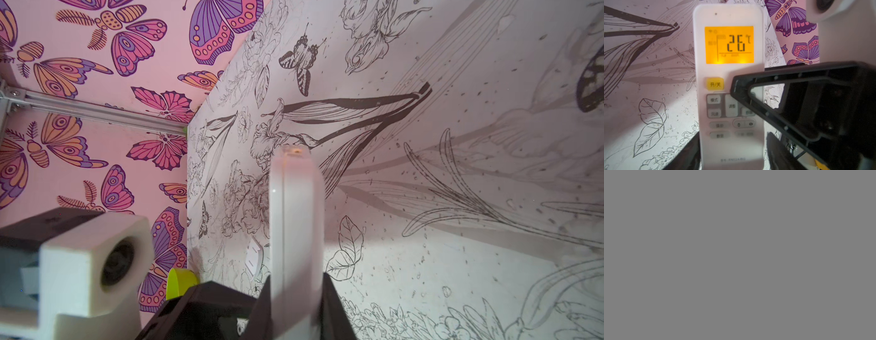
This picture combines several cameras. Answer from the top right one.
**Along the approach vector, what's the offset from the TCP to the white remote control at (729, 44) (cm)? Round it. Reply in plain English.**
Only counting the approach direction, the white remote control at (729, 44) is forward of the fingertip plane by 1 cm.

**in gripper-cam coordinates, is the white remote control at (729, 44) an up move or a down move? Reply in plain English.**
In the camera picture, the vertical way to aim at the white remote control at (729, 44) is up.

